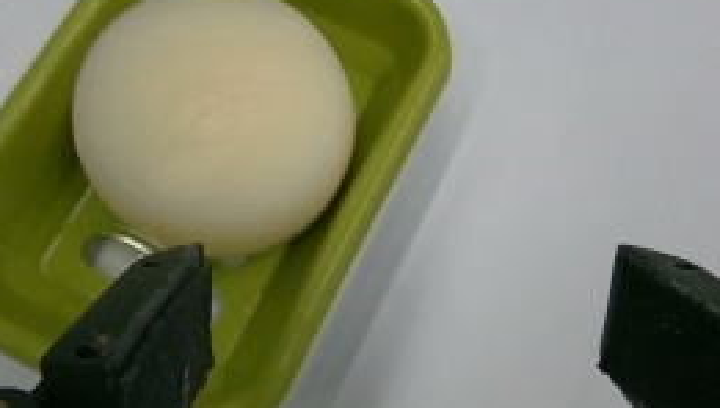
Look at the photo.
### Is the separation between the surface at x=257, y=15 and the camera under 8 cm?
Nope.

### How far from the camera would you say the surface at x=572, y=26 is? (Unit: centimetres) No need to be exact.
Roughly 21 cm.

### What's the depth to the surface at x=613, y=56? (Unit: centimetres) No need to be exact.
Roughly 20 cm.

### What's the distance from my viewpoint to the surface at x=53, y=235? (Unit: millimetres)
Roughly 162 mm.

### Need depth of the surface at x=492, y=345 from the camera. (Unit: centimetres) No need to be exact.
Roughly 17 cm.

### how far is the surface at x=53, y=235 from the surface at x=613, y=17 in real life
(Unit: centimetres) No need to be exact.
Roughly 19 cm.

